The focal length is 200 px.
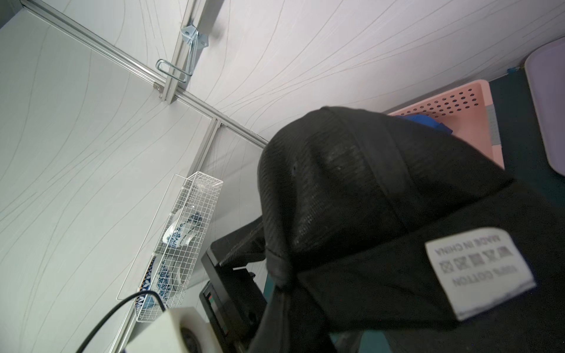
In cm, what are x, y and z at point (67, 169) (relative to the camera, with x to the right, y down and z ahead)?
(-58.9, -0.4, 52.4)

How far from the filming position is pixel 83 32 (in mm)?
564

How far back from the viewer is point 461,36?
0.416 metres

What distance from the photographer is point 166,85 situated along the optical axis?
62.8cm

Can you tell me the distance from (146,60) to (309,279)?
81.2 cm

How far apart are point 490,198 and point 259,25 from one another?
556 mm

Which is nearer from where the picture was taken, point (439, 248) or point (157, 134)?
point (439, 248)

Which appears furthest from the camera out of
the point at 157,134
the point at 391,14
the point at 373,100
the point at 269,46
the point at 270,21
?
the point at 157,134

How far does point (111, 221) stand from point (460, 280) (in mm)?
761

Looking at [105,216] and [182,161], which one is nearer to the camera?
[105,216]

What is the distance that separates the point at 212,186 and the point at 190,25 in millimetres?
407

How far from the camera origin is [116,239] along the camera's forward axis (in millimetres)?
567

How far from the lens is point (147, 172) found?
63.6cm

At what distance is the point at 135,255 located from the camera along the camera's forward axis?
586 millimetres

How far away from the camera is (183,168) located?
70.2cm

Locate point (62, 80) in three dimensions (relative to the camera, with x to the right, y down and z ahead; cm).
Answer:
(-62.1, -23.0, 54.0)

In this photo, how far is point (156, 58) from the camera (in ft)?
2.028
